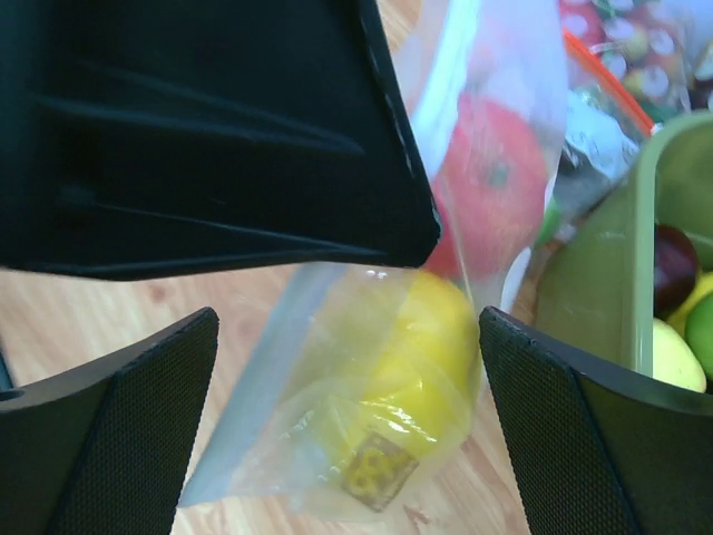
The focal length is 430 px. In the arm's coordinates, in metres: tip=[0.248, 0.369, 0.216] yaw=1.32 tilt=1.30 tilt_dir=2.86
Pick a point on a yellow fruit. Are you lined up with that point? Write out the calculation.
Yellow fruit: at (676, 320)
Where the gripper would land, going straight down: (348, 324)
Error right in the picture ≈ 0.255 m
Error up in the picture ≈ 0.050 m
Picture right, in the arm's axes = (cos(yaw), sin(yaw)) = (cos(1.32), sin(1.32)) = (0.248, 0.969)
Picture up, in the arm's axes = (-sin(yaw), cos(yaw)) = (-0.969, 0.248)
Move = error right * picture right + error up * picture up = 0.255 * (0.248, 0.969) + 0.050 * (-0.969, 0.248) = (0.015, 0.259) m
Goal = tip + move = (0.248, 0.369) + (0.015, 0.259) = (0.263, 0.628) m
Length of the move = sqrt(0.015^2 + 0.259^2) = 0.259 m
Lined up (within 0.02 m)? 0.259 >= 0.02, so no
